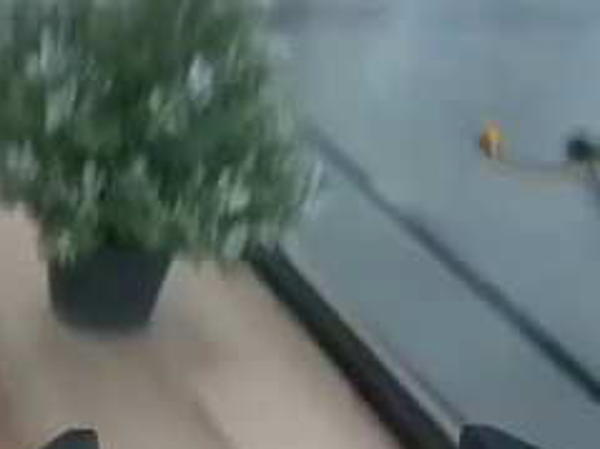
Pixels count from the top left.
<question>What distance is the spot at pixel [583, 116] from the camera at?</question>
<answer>About 355 centimeters.</answer>
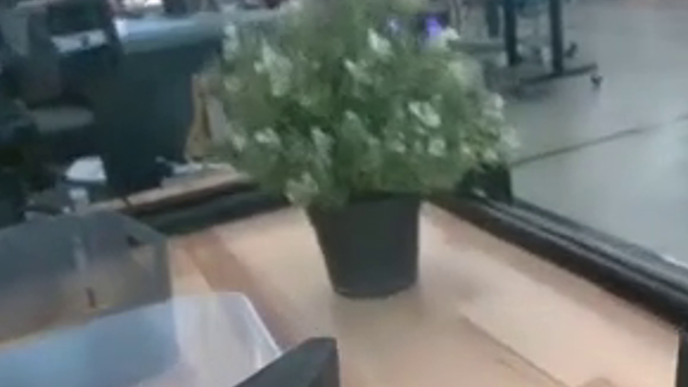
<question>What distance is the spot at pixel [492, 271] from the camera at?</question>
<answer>About 57 centimeters.</answer>
